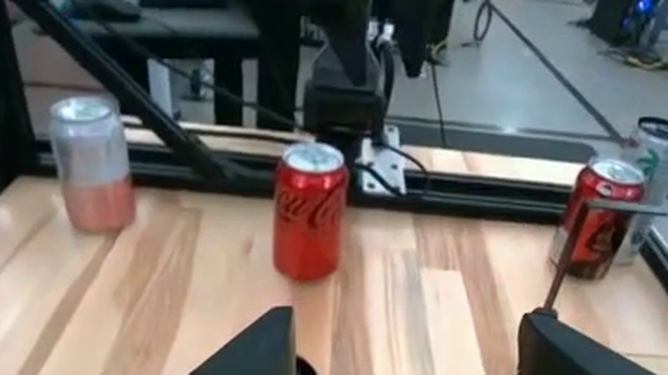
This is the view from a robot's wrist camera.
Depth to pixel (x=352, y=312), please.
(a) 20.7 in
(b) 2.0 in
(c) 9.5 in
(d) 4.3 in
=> a
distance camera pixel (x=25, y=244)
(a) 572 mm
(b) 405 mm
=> a
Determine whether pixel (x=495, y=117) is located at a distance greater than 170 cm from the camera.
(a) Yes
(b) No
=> a
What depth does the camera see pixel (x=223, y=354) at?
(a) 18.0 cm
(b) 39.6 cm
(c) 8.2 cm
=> c
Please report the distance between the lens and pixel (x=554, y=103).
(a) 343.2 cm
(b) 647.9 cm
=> a
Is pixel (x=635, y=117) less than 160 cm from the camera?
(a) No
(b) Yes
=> a
